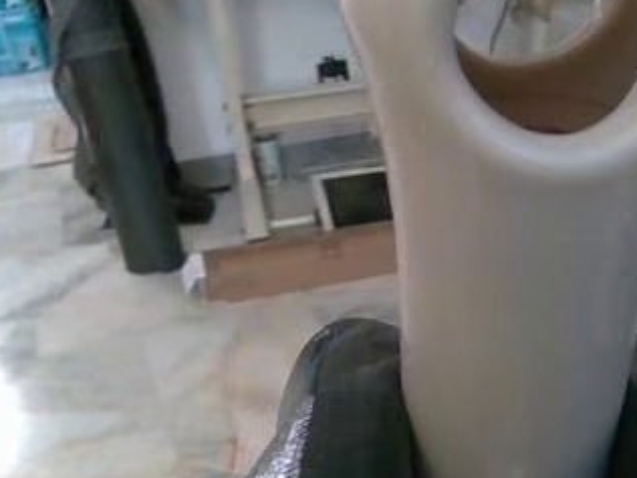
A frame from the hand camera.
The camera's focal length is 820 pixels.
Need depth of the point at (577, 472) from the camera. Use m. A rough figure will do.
Approximately 0.07 meters.
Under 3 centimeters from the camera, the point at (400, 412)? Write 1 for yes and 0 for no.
0
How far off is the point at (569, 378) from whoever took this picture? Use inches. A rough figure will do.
Approximately 3 inches.
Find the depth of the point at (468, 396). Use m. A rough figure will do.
Approximately 0.07 meters.
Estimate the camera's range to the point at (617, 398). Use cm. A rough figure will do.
Approximately 8 centimeters.
